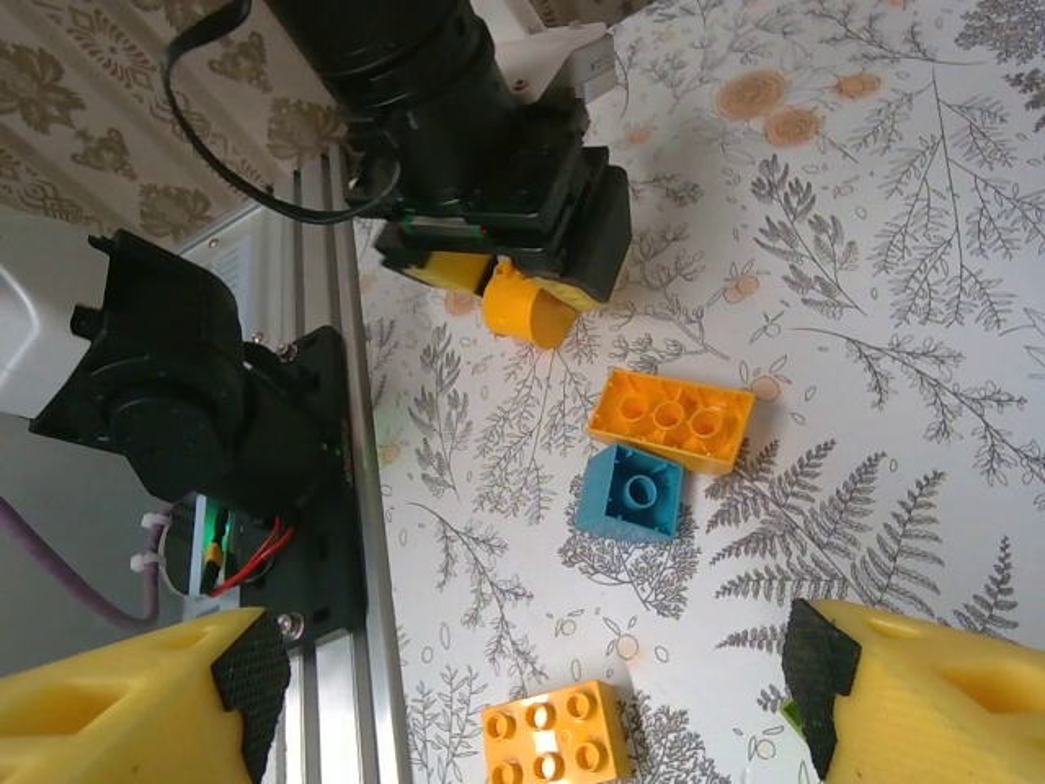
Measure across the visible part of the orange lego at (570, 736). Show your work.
Real size: about 5.0 cm
Endpoints: (486, 751), (621, 727)
Size in pixels = sqrt((621 - 486)^2 + (751 - 727)^2) = 137 px
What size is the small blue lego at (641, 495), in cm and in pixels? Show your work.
Real size: about 3.9 cm
Endpoints: (583, 486), (678, 502)
Size in pixels = sqrt((678 - 583)^2 + (502 - 486)^2) = 96 px
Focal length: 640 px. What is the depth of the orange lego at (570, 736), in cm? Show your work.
Distance from the camera = focal length * real size / size in pixels = 640 * 5.0 / 137 = 23.4 cm
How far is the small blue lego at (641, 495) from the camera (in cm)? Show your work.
Distance from the camera = focal length * real size / size in pixels = 640 * 3.9 / 96 = 26.0 cm
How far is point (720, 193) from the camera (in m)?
0.338
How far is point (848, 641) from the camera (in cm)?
7.7
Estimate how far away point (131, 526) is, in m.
0.429
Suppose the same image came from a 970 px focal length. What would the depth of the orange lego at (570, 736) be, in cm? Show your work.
Distance from the camera = focal length * real size / size in pixels = 970 * 5.0 / 137 = 35.4 cm
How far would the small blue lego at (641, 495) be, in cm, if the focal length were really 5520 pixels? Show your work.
Distance from the camera = focal length * real size / size in pixels = 5520 * 3.9 / 96 = 224.2 cm
